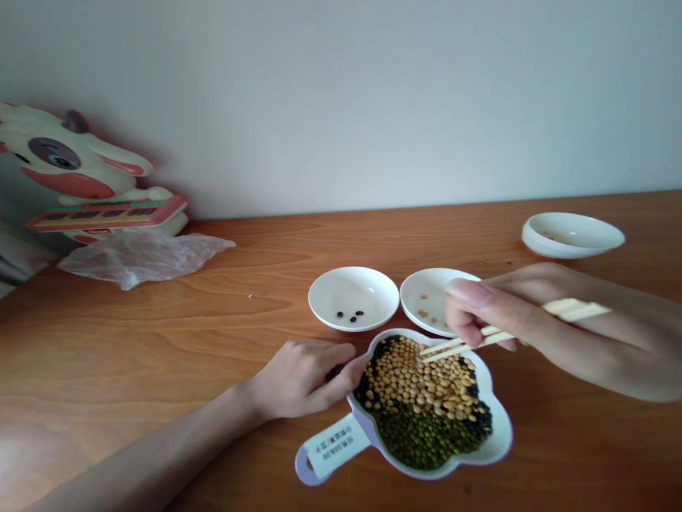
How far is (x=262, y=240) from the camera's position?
0.472 metres

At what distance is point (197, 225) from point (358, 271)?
45.6 centimetres

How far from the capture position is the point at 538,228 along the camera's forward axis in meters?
0.410

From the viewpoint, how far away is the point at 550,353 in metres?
0.099

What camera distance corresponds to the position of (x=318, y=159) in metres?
1.106

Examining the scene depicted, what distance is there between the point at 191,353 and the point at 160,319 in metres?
0.099

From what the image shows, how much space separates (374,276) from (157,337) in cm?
33.5

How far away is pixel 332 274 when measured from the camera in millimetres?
318

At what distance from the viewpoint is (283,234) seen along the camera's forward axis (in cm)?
48.5

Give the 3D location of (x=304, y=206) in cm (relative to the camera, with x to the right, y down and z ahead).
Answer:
(-19.3, -34.4, 115.8)

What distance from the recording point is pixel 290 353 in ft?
0.776

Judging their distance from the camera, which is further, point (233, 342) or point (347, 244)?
point (347, 244)

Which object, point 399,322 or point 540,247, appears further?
point 540,247

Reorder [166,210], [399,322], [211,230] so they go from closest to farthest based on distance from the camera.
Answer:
[399,322] < [166,210] < [211,230]

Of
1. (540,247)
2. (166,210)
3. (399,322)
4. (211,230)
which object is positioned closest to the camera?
(399,322)

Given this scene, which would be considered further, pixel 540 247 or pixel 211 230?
pixel 211 230

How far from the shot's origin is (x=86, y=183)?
39.7 centimetres

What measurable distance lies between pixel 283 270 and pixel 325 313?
14.1cm

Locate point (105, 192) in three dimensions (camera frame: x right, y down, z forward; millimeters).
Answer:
(-453, -163, 407)

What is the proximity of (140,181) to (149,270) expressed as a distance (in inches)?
9.61

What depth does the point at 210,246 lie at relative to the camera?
0.427m

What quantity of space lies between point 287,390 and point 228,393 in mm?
70

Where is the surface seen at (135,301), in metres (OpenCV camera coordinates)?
(-0.356, 0.104, 0.366)
